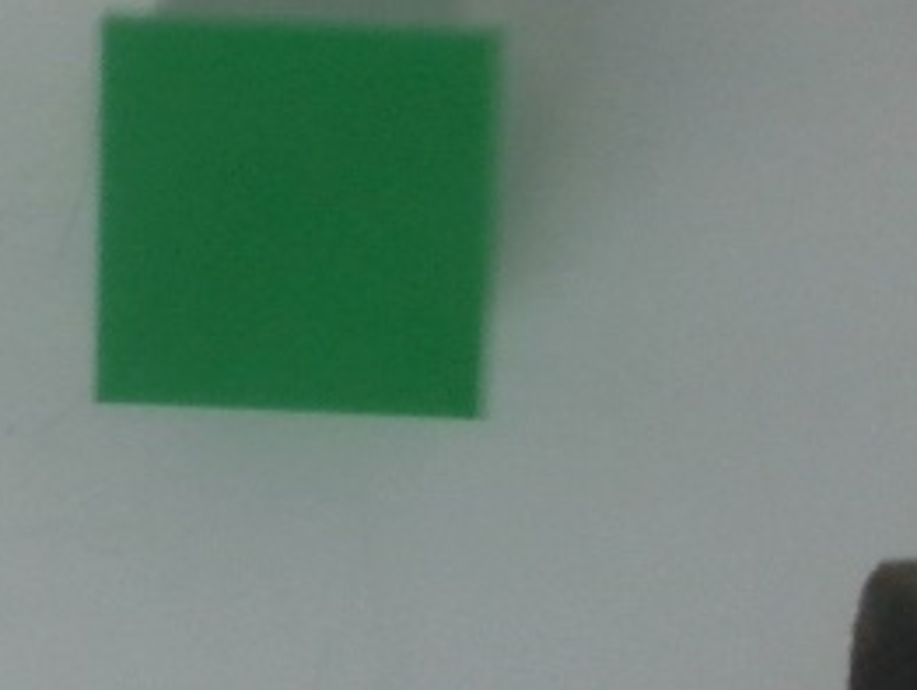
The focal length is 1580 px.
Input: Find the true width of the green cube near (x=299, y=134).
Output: 4.8 cm
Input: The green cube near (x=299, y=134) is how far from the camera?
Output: 19.6 cm
